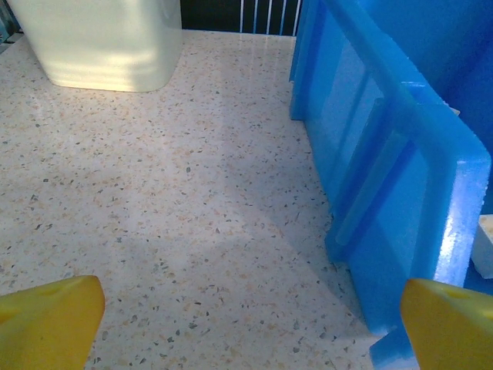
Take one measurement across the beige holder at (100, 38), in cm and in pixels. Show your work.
Real span ≈ 13.8 cm
Opposite edges: (31, 46), (181, 46)
Span in the image = 181 - 31 = 150 px
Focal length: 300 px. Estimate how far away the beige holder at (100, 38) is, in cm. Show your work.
Depth = focal length × real span / span in the image = 300 × 13.8 / 150 = 27.6 cm
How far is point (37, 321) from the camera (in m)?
0.066
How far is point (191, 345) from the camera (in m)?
0.146
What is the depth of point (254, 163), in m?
0.232
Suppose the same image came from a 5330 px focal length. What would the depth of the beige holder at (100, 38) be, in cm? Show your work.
Depth = focal length × real span / span in the image = 5330 × 13.8 / 150 = 490.4 cm
